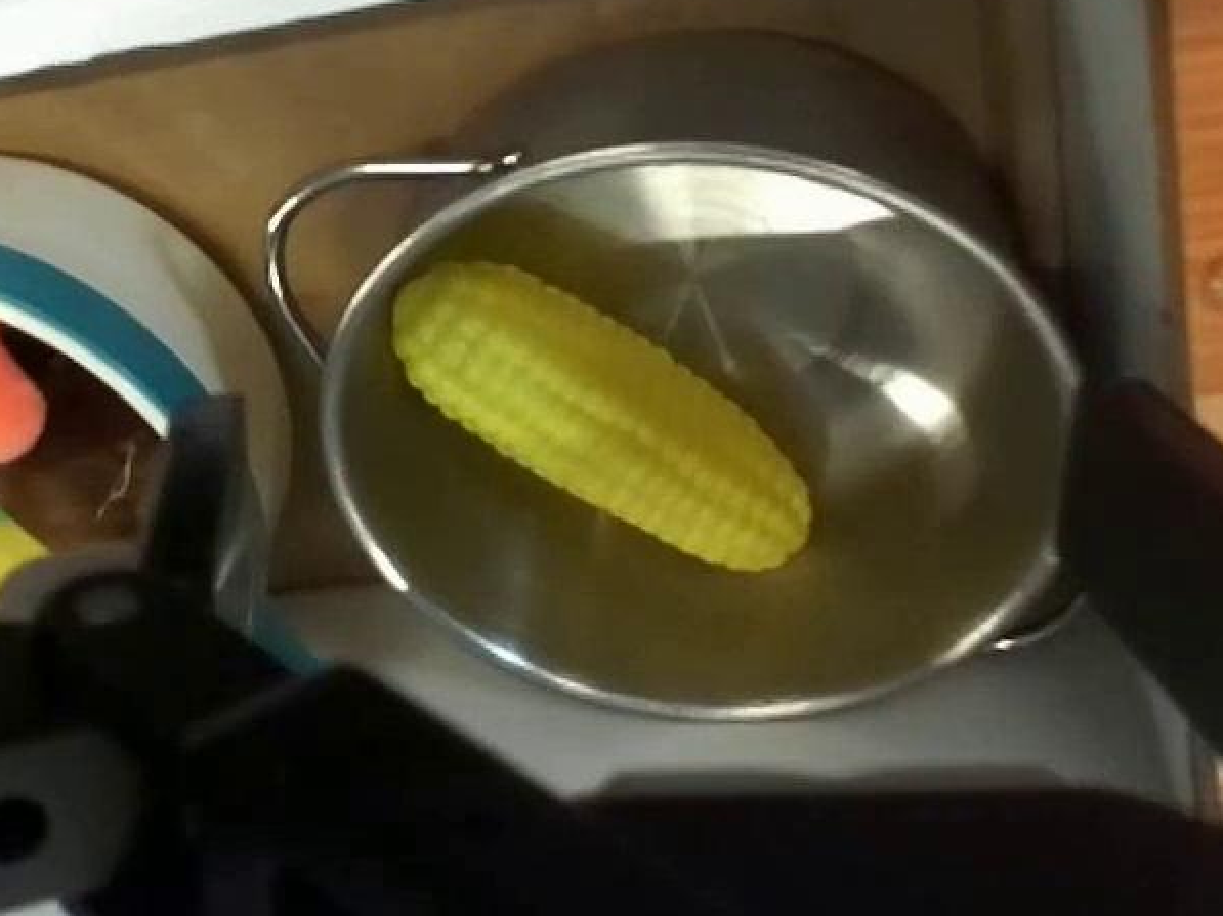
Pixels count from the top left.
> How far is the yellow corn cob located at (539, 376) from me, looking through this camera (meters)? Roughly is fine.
0.27 meters
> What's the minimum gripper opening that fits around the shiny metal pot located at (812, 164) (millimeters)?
120 millimeters
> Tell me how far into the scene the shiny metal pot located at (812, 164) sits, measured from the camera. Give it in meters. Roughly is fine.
0.22 meters
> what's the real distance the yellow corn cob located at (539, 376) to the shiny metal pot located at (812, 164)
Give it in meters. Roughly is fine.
0.07 meters
